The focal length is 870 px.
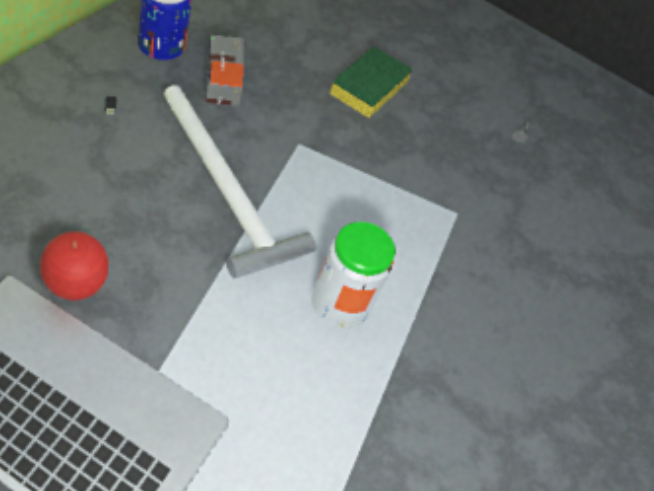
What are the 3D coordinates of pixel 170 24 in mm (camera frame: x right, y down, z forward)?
(-218, -310, 1193)

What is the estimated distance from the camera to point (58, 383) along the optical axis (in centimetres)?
91.2

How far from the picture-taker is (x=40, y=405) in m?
0.893

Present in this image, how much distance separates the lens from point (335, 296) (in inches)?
39.44

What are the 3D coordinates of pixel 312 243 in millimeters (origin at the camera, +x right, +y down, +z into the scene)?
(-20, -3, 1085)

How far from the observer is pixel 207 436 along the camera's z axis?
92.1 cm

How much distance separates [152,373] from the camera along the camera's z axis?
946 millimetres

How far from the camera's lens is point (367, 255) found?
3.159 ft

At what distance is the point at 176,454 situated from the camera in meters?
0.902

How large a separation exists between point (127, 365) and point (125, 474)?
12.0 centimetres

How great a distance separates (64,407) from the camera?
89.8 cm

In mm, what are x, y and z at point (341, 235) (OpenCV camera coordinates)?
(14, -11, 971)

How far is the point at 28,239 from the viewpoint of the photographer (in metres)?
1.020
